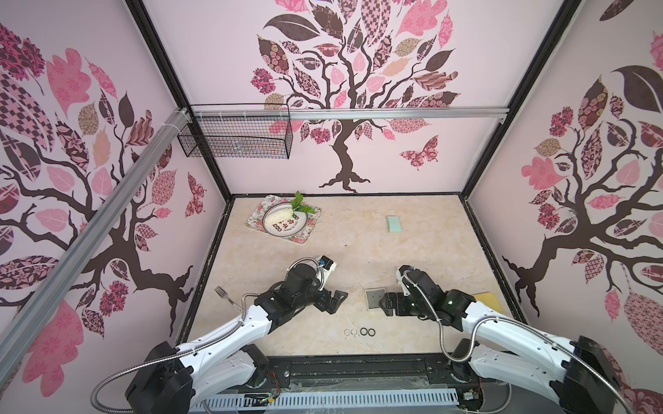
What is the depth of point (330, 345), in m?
0.806
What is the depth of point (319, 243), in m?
1.057
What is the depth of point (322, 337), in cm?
82.3
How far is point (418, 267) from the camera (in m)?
0.984
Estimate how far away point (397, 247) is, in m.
1.049
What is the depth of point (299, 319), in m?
0.858
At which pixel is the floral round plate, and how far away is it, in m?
(281, 220), 1.097 m
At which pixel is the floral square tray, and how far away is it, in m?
(276, 215), 1.082 m
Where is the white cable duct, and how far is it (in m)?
(356, 399), 0.713 m
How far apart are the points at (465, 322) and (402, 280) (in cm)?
17.2
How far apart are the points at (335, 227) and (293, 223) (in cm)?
18.7
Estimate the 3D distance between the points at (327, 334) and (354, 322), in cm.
9.6
